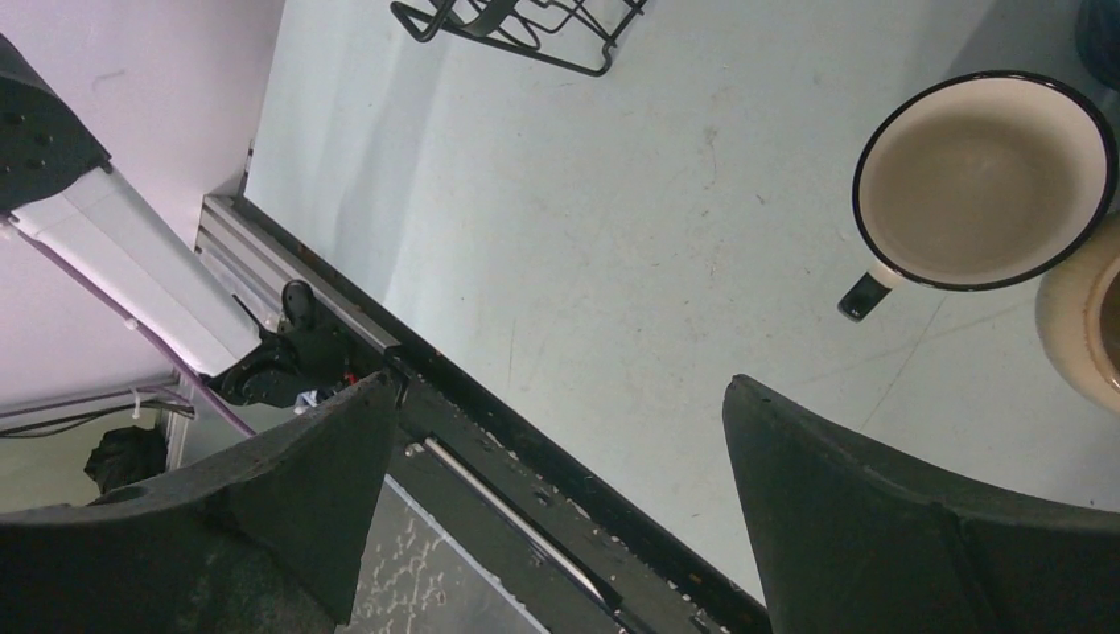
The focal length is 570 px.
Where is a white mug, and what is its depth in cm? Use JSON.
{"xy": [985, 172], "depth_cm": 30.0}
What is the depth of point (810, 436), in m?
0.099
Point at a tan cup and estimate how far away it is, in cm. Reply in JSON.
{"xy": [1079, 293], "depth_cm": 22.9}
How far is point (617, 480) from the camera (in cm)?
44.9
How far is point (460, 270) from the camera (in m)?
0.511
